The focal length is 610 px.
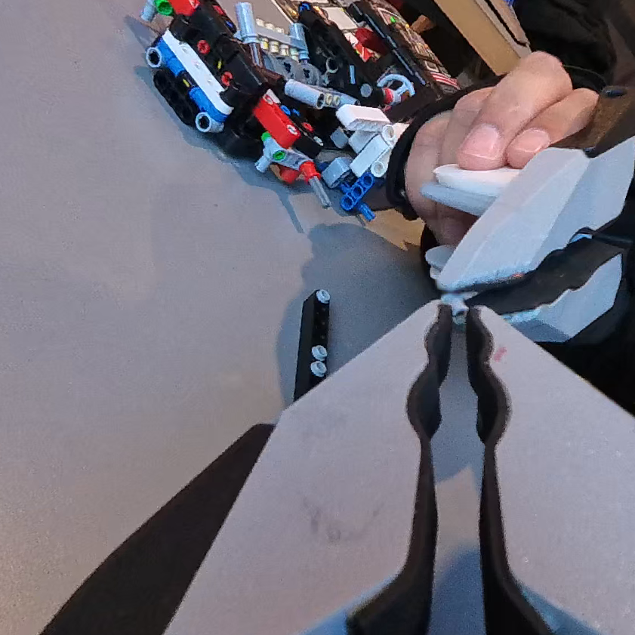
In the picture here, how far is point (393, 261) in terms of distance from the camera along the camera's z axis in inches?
13.10

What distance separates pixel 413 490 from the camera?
8.1 centimetres

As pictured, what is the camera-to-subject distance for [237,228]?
257 mm

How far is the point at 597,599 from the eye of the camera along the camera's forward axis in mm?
61

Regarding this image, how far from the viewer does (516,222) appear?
15.8cm

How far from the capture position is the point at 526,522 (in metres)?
0.072

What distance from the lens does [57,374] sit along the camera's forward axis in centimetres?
16.8
